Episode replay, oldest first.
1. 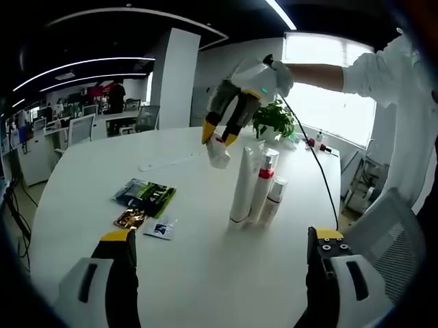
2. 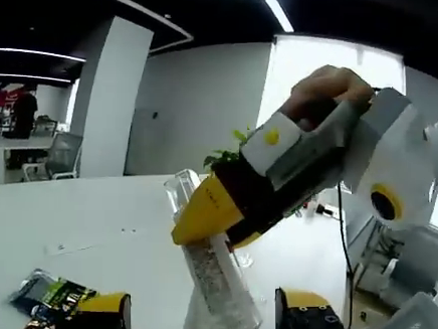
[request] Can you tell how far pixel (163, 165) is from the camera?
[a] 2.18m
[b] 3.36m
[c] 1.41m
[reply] [b] 3.36m
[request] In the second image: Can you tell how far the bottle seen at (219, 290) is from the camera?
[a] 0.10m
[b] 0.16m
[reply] [a] 0.10m
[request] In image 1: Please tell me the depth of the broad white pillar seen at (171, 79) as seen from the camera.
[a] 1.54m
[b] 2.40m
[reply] [b] 2.40m
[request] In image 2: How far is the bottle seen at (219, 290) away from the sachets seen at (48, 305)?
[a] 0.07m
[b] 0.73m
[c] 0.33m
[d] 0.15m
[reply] [c] 0.33m
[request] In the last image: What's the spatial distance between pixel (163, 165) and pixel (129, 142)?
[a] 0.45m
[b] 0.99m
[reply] [b] 0.99m
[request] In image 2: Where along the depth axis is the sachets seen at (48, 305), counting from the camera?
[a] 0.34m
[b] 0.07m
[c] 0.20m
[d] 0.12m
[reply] [c] 0.20m
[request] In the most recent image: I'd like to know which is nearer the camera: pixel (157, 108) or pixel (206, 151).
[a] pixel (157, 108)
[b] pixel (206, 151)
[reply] [b] pixel (206, 151)
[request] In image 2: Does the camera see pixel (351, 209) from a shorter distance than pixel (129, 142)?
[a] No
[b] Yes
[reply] [b] Yes
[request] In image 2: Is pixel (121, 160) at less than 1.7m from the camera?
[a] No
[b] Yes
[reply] [a] No
